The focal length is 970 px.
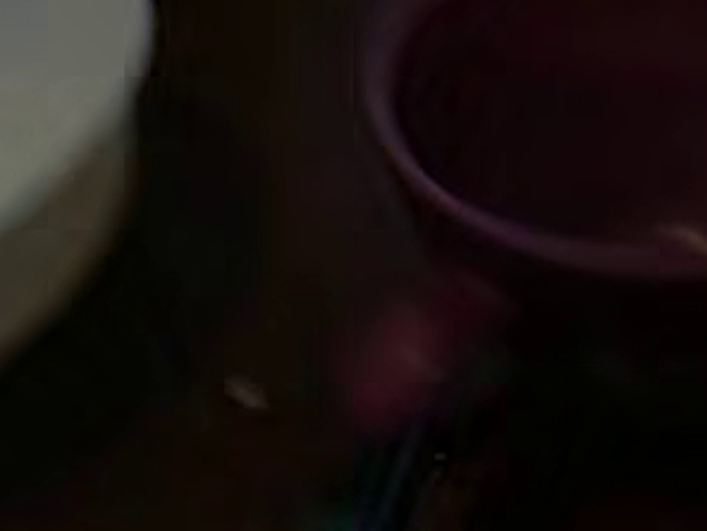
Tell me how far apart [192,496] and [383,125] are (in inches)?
3.14

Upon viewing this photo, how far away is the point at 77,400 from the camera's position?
20.1cm

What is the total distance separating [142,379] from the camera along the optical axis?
0.665 ft

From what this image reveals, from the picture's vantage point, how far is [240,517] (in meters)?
0.18

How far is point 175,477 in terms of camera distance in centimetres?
18.5

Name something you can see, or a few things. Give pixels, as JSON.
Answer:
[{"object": "cup", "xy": [698, 106]}]

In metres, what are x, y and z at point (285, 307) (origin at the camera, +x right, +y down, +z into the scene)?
(-0.014, 0.009, 0.211)

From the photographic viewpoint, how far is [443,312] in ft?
0.45

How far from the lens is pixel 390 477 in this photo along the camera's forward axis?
94 millimetres

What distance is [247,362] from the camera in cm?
20.2

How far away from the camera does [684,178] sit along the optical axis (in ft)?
0.64

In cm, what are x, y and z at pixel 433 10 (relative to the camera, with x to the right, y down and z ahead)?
(1.4, -4.3, 16.9)
